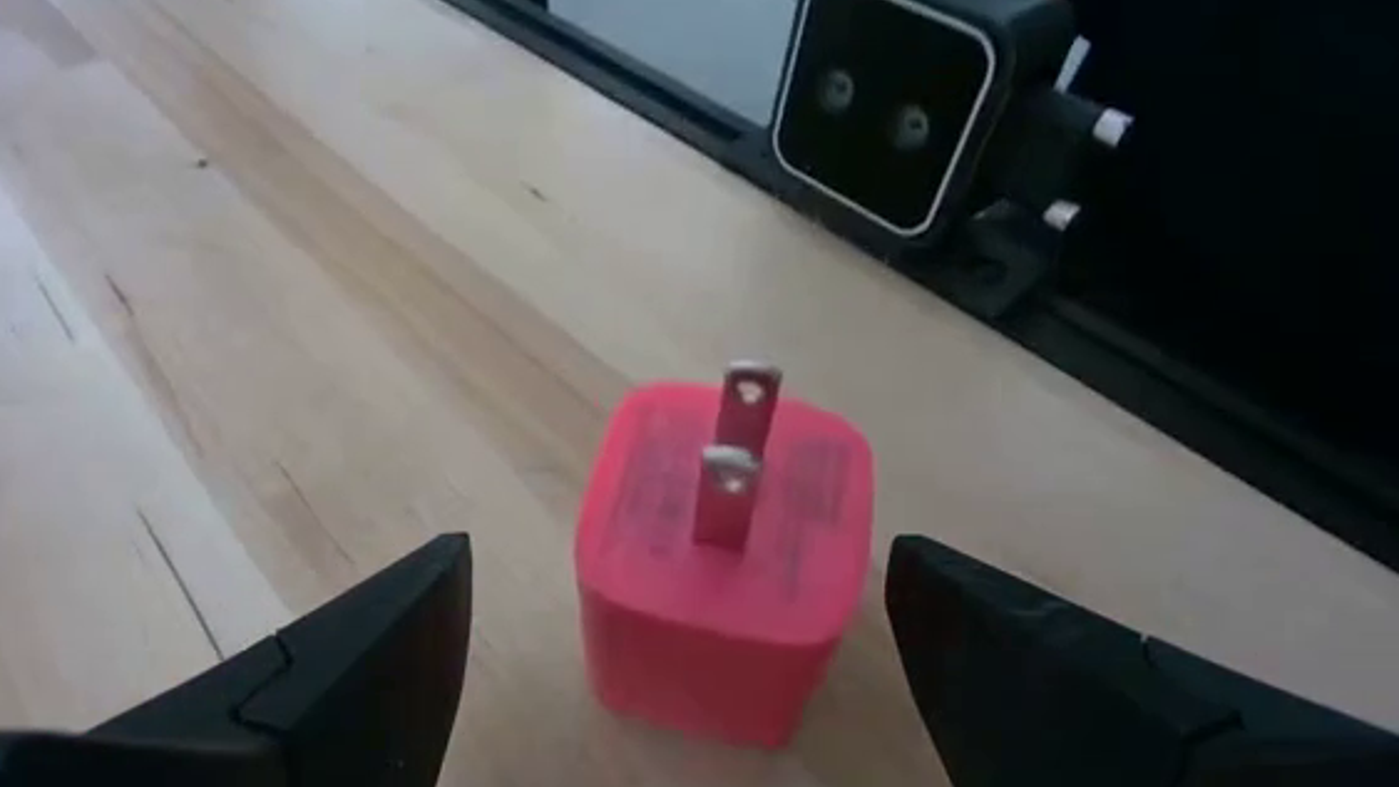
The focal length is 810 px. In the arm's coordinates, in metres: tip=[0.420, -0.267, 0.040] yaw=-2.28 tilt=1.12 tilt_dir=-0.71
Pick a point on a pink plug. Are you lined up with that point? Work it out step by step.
Pink plug: at (726, 559)
Spot straight below the gripper: (685, 569)
Offset right in the picture ≈ 0.004 m
Offset up in the picture ≈ -0.003 m
Picture right, in the arm's axes = (cos(yaw), sin(yaw)) = (cos(-2.28), sin(-2.28)) = (-0.651, -0.759)
Picture up, in the arm's axes = (-sin(yaw), cos(yaw)) = (0.759, -0.651)
Move = offset right × picture right + offset up × picture up = 0.004 × (-0.651, -0.759) + (-0.003) × (0.759, -0.651) = (-0.005, -0.001) m
Goal = tip + move = (0.420, -0.267) + (-0.005, -0.001) = (0.415, -0.268) m
Length of the move = √((-0.005)² + (-0.001)²) = 0.005 m
Lined up (within 0.02 m)? 0.005 < 0.02, so yes
